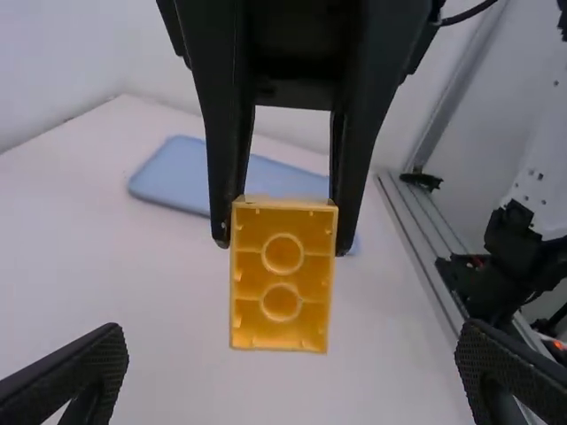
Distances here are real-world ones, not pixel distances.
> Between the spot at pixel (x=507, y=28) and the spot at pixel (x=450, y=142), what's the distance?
26.6cm
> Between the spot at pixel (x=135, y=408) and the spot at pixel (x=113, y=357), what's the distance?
23.5cm
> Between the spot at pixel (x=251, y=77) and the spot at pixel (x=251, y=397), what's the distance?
28.6cm
